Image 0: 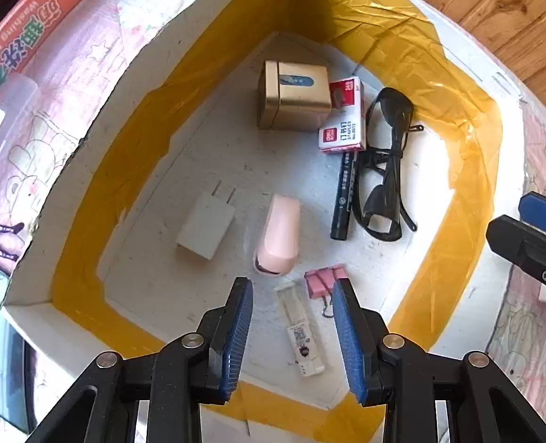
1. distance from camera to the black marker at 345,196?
Close to 9.1 inches.
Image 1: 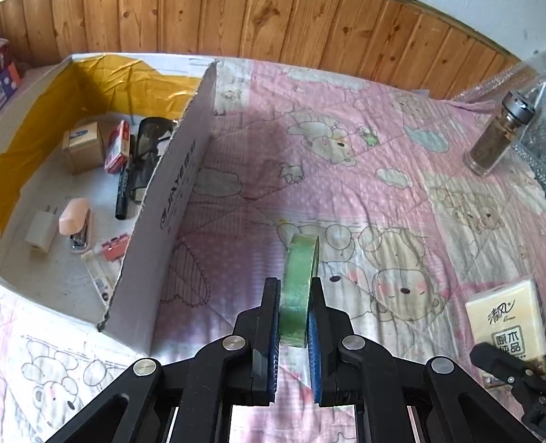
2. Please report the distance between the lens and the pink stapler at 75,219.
That's 9.6 inches.
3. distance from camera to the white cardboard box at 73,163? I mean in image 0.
Somewhere near 4.1 inches.
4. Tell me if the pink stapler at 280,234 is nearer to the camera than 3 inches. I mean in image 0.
nope
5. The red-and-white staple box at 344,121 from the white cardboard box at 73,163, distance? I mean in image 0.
It comes to 7.9 inches.
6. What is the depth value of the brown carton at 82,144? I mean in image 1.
The camera is 11.5 inches from the brown carton at 82,144.
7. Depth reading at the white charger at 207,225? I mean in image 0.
8.0 inches, roughly.
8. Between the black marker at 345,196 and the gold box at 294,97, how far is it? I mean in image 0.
Straight line: 3.5 inches.
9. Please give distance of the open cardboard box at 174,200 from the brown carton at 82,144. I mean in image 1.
Just about 6.7 inches.
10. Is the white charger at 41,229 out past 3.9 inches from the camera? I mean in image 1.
yep
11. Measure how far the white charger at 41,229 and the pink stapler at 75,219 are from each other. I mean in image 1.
roughly 2.4 inches
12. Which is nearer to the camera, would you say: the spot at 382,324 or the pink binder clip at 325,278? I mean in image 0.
The spot at 382,324 is in front.
